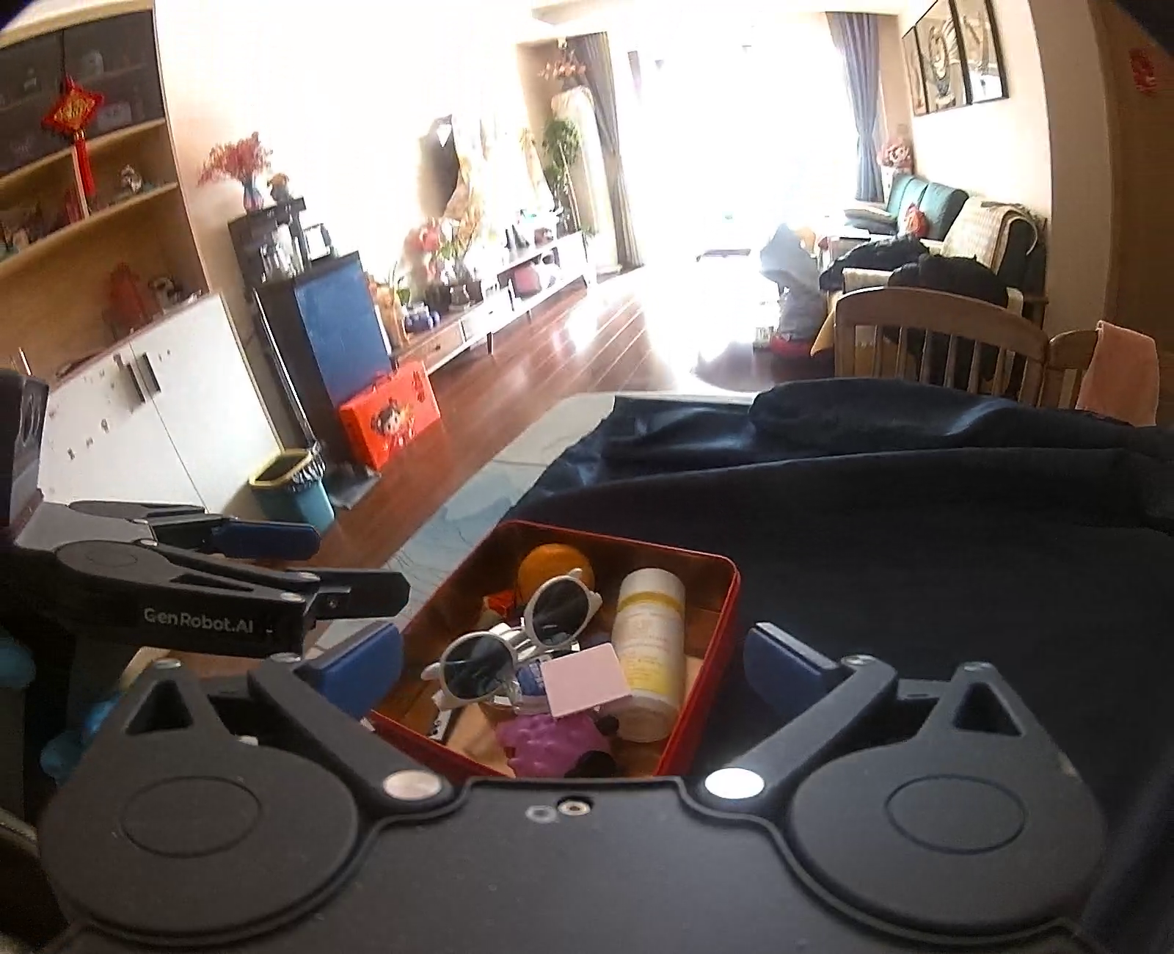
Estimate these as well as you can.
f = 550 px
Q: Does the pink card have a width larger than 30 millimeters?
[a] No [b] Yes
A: b
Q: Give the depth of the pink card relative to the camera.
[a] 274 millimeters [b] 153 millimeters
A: a
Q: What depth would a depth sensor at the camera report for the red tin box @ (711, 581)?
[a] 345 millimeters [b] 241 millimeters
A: a
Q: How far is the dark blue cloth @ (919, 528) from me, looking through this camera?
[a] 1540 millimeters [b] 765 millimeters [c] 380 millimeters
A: c
